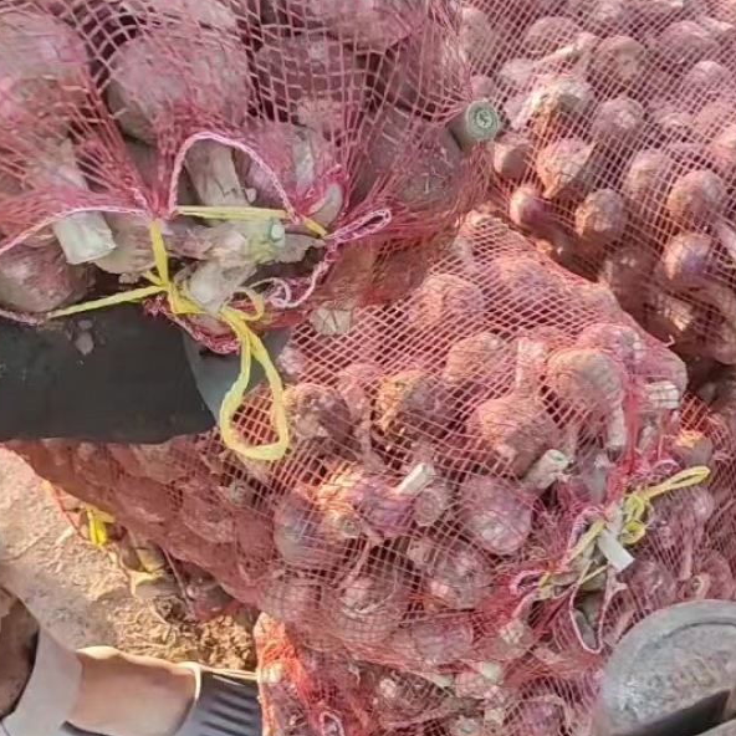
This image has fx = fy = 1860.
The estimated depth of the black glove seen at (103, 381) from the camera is 139.3 centimeters.
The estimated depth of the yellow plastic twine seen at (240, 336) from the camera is 132.8 centimeters.
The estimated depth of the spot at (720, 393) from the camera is 179.0 centimeters.
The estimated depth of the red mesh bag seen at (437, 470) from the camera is 155.3 centimeters.
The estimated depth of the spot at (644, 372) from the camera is 159.4 centimeters.
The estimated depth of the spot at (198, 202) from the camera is 123.0 centimeters.
